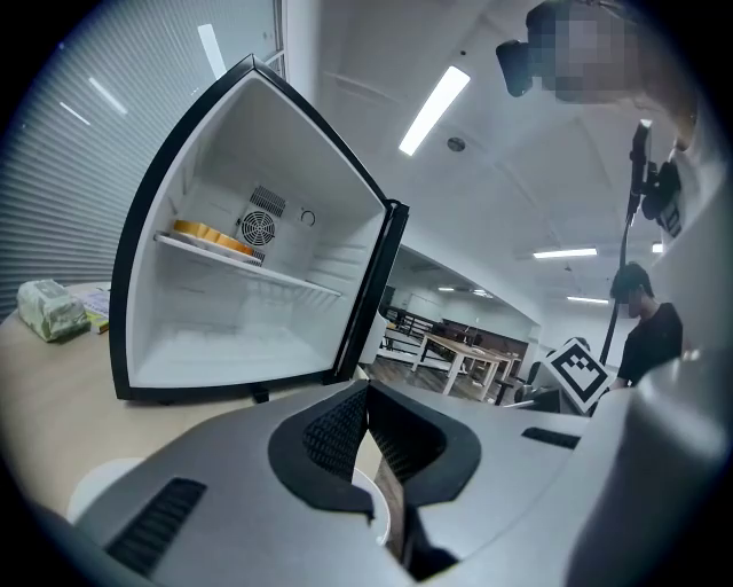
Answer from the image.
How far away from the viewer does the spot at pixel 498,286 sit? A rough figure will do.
The camera is 137 in from the spot at pixel 498,286.
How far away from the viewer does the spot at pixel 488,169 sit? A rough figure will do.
The camera is 82 in from the spot at pixel 488,169.
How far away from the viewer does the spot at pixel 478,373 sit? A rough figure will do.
The camera is 144 in from the spot at pixel 478,373.
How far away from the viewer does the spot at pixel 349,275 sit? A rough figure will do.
The camera is 16 in from the spot at pixel 349,275.
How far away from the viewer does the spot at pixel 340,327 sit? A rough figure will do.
The camera is 16 in from the spot at pixel 340,327.
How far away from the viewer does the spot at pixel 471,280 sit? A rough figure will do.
The camera is 133 in from the spot at pixel 471,280.
